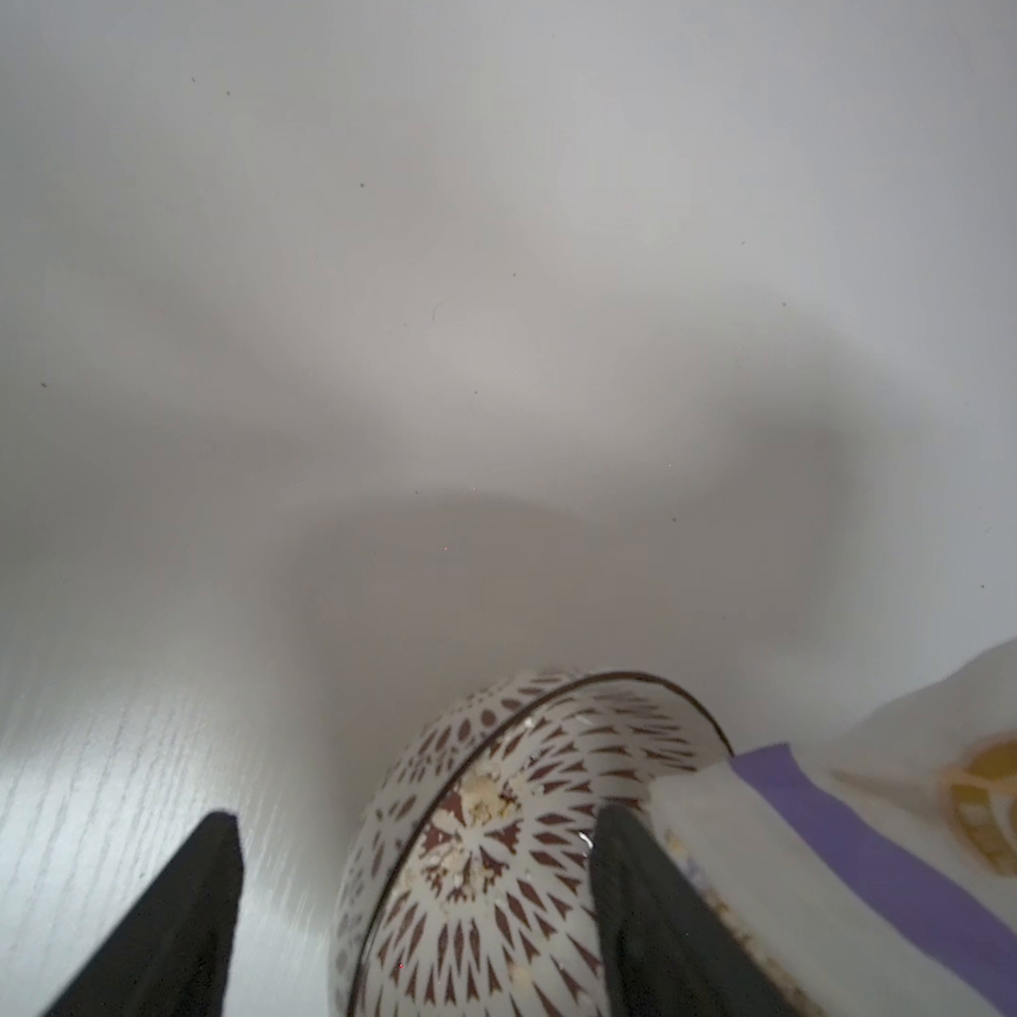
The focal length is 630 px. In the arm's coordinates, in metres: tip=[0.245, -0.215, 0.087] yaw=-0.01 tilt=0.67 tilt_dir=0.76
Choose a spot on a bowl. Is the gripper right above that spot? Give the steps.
Bowl: at (473, 903)
Spot straight below the gripper: (280, 673)
Error right in the picture ≈ 0.041 m
Error up in the picture ≈ -0.054 m
Picture right, in the arm's axes = (cos(yaw), sin(yaw)) = (cos(-0.01), sin(-0.01)) = (1.000, -0.010)
Picture up, in the arm's axes = (-sin(yaw), cos(yaw)) = (0.010, 1.000)
Move = error right × picture right + error up × picture up = 0.041 × (1.000, -0.010) + (-0.054) × (0.010, 1.000) = (0.040, -0.054) m
Target = tip + move = (0.245, -0.215) + (0.040, -0.054) = (0.285, -0.269) m
Distance to move = √(0.040² + (-0.054)²) = 0.067 m
Lined up (within 0.02 m)? 0.067 ≥ 0.02, so no
